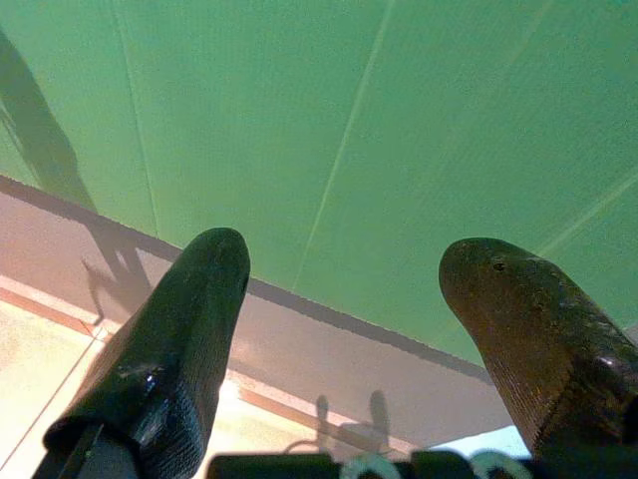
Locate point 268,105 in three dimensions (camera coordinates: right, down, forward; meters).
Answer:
(-0.022, -0.057, 0.179)

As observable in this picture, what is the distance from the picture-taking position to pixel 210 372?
69mm

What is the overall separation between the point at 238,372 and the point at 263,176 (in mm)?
460

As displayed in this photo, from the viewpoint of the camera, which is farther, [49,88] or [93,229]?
[93,229]

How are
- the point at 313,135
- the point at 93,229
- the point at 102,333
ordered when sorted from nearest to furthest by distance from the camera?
1. the point at 313,135
2. the point at 93,229
3. the point at 102,333

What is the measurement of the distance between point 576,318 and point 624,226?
0.438 ft

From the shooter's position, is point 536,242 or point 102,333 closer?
point 536,242

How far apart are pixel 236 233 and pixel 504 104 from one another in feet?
0.361

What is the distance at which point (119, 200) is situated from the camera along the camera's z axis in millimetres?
284

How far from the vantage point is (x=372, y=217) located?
20.8 centimetres

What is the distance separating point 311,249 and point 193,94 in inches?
4.34

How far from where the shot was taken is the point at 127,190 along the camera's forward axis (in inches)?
10.58

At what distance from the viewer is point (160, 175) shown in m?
0.242

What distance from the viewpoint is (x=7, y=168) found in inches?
12.05

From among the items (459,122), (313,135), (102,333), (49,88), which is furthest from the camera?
(102,333)

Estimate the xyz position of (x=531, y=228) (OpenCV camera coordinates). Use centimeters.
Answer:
(9.7, -0.2, 17.9)

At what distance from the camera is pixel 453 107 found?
152 mm

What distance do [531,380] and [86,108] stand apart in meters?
0.245

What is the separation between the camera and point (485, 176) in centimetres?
16.8

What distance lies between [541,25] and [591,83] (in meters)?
0.027

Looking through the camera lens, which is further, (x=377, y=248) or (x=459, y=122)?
(x=377, y=248)

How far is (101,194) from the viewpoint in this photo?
0.285 m

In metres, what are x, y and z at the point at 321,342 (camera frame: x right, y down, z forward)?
(0.004, 0.103, 0.375)
